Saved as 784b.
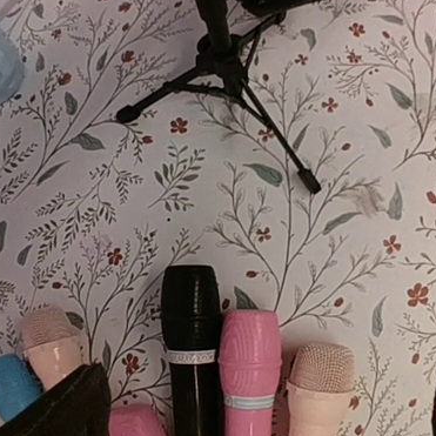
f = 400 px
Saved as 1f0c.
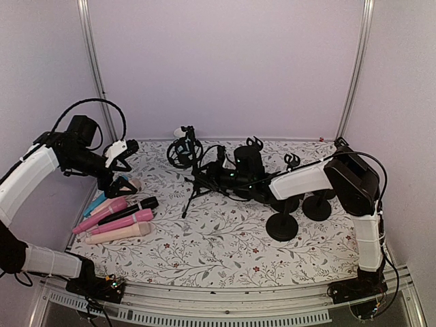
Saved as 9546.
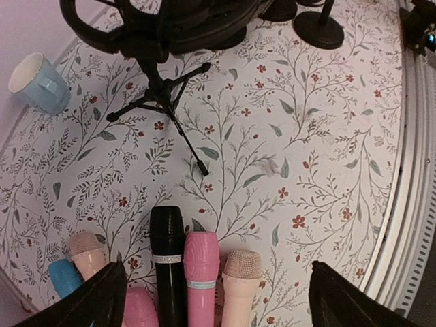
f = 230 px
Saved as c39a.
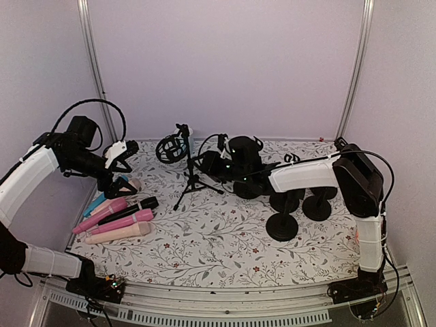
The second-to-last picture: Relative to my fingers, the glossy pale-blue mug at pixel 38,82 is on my left.
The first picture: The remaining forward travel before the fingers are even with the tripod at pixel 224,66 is 23.9 cm.
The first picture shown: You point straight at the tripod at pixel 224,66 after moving 3.3 cm to the left and 4.6 cm up.
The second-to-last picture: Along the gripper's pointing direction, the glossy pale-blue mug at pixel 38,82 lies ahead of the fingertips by 24.0 cm.
